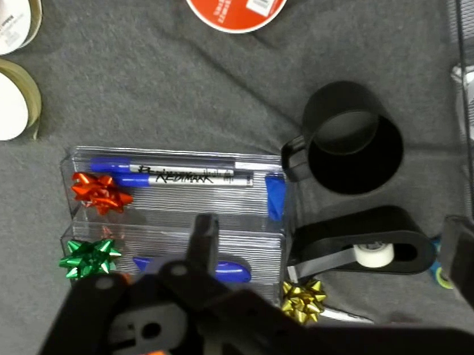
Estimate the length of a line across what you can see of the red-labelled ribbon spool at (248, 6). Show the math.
Real span ≈ 8.4 cm
Opposite edges: (189, 6), (283, 6)
Span in pixels = 283 - 189 = 94 px
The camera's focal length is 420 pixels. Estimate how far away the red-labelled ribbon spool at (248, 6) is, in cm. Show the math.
Depth = focal length × real span / span in pixels = 420 × 8.4 / 94 = 37.5 cm
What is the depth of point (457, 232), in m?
0.148
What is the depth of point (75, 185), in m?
0.470
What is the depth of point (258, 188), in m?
0.479
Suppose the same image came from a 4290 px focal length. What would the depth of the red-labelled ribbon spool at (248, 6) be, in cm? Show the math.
Depth = focal length × real span / span in pixels = 4290 × 8.4 / 94 = 383.4 cm
